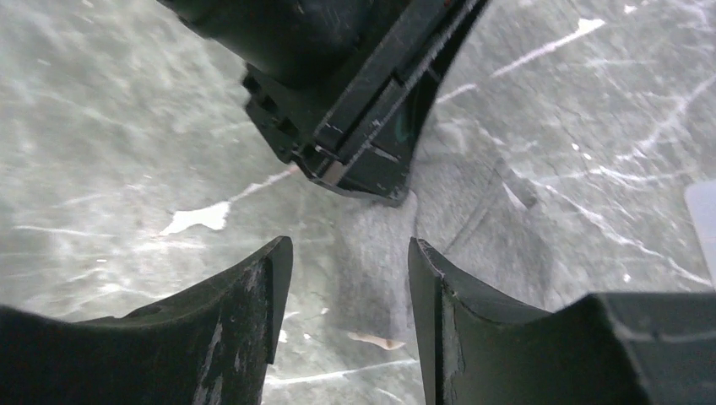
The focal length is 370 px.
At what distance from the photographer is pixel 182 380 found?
0.07 meters

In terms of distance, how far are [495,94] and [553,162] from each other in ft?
0.20

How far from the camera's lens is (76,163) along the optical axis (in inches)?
8.33

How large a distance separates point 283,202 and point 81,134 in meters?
0.12

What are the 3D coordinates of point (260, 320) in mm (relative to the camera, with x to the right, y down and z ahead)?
(-33, 38, 115)

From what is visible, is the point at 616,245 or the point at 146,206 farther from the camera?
the point at 616,245

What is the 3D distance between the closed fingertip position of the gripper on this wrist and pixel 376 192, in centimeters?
5.2

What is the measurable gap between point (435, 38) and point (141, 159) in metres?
0.18

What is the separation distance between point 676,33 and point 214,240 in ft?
1.17

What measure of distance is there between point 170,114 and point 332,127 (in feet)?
0.48

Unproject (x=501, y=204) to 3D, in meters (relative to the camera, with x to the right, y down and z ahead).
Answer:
(0.088, 0.002, 0.237)

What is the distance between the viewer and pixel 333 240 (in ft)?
0.73

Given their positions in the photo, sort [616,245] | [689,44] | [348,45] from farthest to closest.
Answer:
[689,44] → [616,245] → [348,45]

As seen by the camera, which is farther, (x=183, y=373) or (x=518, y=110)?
(x=518, y=110)

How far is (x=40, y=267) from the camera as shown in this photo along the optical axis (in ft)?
0.67

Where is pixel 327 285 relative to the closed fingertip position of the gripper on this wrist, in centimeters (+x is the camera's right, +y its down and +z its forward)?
(-1.7, 3.2, 7.0)

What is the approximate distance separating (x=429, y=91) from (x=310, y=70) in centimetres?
5.6

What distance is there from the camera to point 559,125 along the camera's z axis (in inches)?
9.80

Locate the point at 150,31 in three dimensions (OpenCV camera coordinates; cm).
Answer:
(-13.3, -10.5, 22.6)

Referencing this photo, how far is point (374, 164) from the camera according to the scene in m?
0.17

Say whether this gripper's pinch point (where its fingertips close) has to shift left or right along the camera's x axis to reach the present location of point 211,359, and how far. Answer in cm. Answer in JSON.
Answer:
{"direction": "left", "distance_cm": 2.7}

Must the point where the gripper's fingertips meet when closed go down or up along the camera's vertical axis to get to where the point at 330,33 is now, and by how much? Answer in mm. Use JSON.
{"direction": "up", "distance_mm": 70}

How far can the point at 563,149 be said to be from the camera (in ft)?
0.81

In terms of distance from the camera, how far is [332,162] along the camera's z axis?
12.7 centimetres

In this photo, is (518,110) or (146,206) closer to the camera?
(146,206)

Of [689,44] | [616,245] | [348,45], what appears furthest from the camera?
[689,44]

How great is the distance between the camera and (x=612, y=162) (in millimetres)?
250
